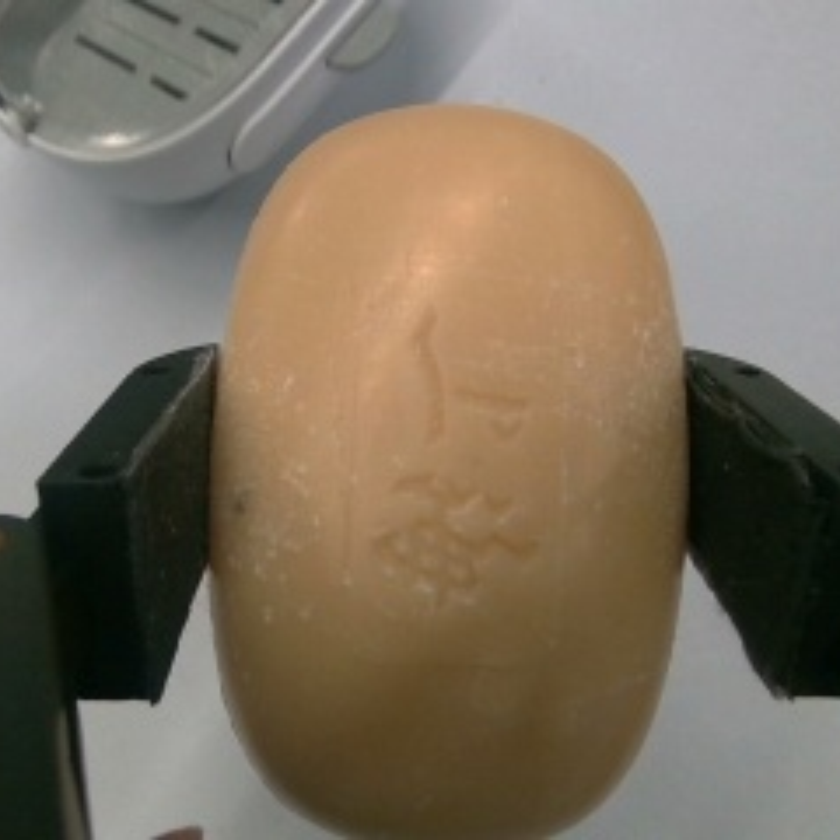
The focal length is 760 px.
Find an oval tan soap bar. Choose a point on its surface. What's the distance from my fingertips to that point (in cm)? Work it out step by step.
Where the fingertips would meet: at (429, 387), depth ≈ 10.8 cm
Oval tan soap bar: at (449, 456), depth ≈ 7.6 cm
Ahead = object depth - fingertip depth = 7.6 - 10.8 = -3.2 cm
Right of the fingertips ≈ 0.1 cm
Down from the fingertips ≈ 0.8 cm
Total distance = sqrt(ahead^2 + right^2 + down^2) = sqrt((-3.2)^2 + 0.1^2 + 0.8^2) = 3.3 cm
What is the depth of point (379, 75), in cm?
22.0
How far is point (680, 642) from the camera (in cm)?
18.8
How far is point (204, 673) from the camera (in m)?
0.19
